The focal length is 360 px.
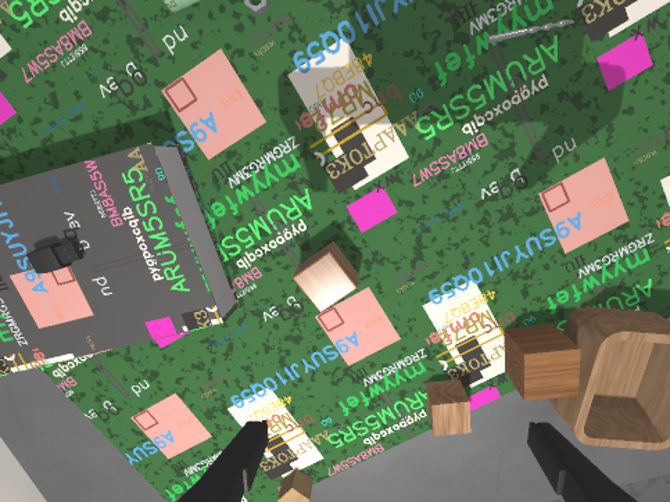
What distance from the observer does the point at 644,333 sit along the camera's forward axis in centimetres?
22.8

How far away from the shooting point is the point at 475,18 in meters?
0.231

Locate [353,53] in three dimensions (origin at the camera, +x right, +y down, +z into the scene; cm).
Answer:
(1.3, -13.0, 24.3)

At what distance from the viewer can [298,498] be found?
315 millimetres

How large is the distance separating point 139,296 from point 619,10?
37.0 centimetres

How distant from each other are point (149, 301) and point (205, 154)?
0.364 feet

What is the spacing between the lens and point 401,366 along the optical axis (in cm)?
29.7

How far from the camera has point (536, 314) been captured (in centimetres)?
27.5

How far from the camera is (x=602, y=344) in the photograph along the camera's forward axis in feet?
0.762

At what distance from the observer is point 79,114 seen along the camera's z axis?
0.884 feet

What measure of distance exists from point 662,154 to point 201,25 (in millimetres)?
328

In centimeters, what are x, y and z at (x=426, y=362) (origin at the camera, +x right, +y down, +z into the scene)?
(7.8, 9.5, 29.4)

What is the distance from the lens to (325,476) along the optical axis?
332 millimetres

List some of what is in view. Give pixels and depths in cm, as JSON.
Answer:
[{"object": "block", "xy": [541, 362], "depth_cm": 24.3}, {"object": "USB stick", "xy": [54, 257], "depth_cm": 24.8}, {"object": "cube", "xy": [448, 408], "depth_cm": 27.0}, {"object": "tray", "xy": [633, 377], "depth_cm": 27.8}, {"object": "book", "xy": [103, 293], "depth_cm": 26.3}]
